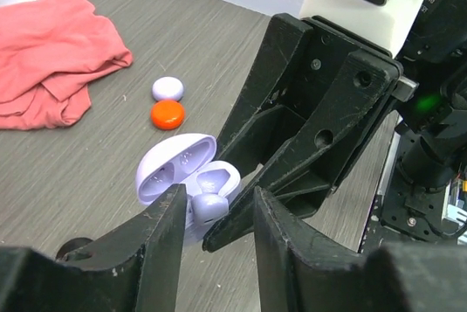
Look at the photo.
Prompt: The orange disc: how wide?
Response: 0.048 metres

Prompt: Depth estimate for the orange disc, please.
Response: 0.495 metres

